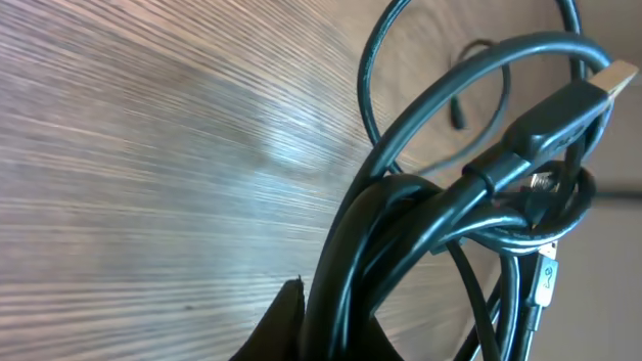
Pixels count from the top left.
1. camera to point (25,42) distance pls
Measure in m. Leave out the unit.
0.124
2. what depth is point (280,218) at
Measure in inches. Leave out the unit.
9.9
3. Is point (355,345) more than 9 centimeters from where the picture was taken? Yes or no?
no
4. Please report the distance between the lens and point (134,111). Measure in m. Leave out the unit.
0.158
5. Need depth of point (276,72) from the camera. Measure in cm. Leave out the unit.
20.5
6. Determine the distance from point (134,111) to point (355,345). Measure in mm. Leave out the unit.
150
